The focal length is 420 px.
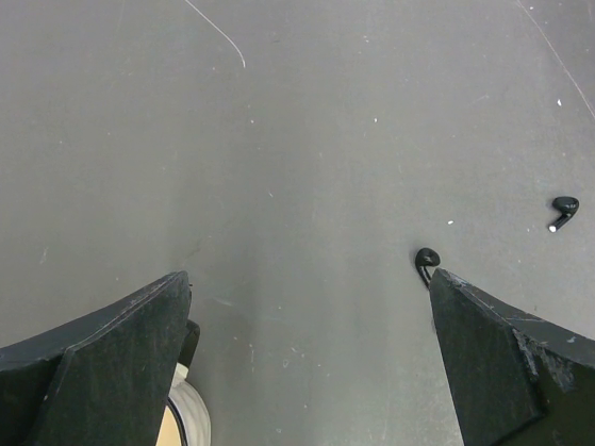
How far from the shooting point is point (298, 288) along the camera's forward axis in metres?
0.309

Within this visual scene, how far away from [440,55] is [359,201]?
16.5 centimetres

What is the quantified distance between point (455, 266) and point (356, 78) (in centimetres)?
18.4

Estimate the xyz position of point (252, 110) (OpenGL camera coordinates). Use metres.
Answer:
(-0.038, 0.096, -0.357)

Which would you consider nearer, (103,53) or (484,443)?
(484,443)

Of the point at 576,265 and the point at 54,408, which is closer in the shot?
the point at 54,408

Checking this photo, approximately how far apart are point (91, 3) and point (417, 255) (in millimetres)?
374

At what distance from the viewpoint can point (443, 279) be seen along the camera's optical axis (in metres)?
0.136

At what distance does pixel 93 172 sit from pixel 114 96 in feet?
0.238

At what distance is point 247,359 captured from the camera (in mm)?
293

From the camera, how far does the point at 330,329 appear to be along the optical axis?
0.986ft

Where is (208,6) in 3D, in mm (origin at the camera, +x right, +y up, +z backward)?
(-84, 202, -391)

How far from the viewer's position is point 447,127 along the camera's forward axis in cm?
35.5

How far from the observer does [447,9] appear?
396 mm

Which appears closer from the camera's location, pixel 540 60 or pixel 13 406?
pixel 13 406

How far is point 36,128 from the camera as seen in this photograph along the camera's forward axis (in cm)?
34.9

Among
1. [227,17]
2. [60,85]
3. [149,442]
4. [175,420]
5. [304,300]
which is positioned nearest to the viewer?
[149,442]

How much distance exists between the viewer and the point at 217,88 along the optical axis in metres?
0.363

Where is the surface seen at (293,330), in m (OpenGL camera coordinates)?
(-0.003, -0.078, -0.300)

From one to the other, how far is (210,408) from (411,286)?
0.168 meters

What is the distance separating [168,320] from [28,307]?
235mm

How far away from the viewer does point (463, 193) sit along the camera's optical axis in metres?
0.336

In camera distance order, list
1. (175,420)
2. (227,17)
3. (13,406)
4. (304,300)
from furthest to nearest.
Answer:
(227,17) > (304,300) > (175,420) > (13,406)
